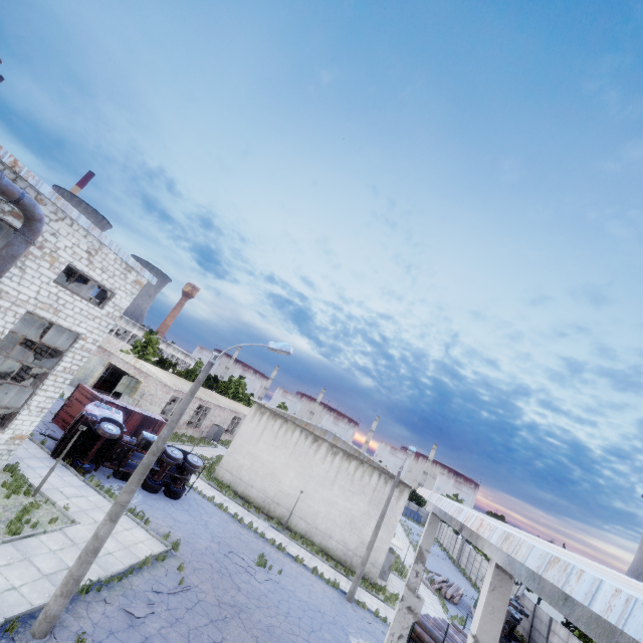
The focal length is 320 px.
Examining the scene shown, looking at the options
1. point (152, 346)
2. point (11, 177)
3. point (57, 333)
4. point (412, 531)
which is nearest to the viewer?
point (11, 177)

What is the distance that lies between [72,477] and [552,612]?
85.3m

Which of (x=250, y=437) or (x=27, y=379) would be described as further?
(x=250, y=437)

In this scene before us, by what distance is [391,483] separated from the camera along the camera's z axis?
27891 millimetres

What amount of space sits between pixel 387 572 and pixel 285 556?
11.4 m

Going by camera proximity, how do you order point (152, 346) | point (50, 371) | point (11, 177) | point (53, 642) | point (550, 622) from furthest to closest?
point (152, 346) > point (550, 622) > point (50, 371) > point (11, 177) > point (53, 642)

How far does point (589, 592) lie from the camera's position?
3.11 m

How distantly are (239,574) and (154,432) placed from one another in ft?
44.8

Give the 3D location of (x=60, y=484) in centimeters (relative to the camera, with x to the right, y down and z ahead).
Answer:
(-1325, 830, 1634)

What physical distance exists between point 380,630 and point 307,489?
1104cm

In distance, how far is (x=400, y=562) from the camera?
36969 mm

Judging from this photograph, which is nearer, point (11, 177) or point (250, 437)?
point (11, 177)

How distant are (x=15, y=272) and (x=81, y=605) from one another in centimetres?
1203

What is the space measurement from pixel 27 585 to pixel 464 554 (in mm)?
65095

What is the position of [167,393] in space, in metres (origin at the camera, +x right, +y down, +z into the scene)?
(-16.86, 7.86, 35.16)

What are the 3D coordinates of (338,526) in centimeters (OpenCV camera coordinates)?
(140, 1735, 2716)

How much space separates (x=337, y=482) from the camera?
2847 centimetres

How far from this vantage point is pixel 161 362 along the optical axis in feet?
188

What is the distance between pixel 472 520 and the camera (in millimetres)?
6629

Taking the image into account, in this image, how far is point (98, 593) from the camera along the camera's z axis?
11242 millimetres

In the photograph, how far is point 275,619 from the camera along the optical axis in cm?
1502

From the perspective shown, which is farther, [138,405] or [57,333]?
[138,405]

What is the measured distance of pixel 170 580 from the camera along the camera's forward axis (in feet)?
45.2
